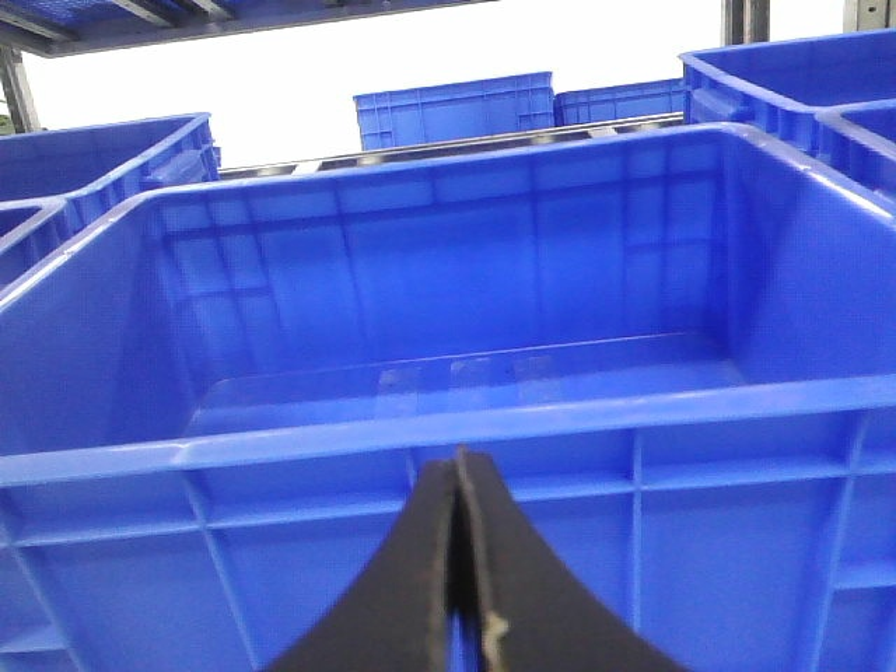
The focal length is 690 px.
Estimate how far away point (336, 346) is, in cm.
54.7
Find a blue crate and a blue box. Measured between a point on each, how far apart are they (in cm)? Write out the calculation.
Blue crate: pixel (514, 104), depth ≈ 151.2 cm
Blue box: pixel (661, 97), depth ≈ 186.1 cm
Offset in the image plane ≈ 44.7 cm
Depth offset = 186.1 - 151.2 = 34.9 cm
Straight-line distance = sqrt(offset in the image plane^2 + depth offset^2) = sqrt(44.7^2 + 34.9^2) = 56.7 cm
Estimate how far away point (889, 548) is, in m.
0.229
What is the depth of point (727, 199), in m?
0.478
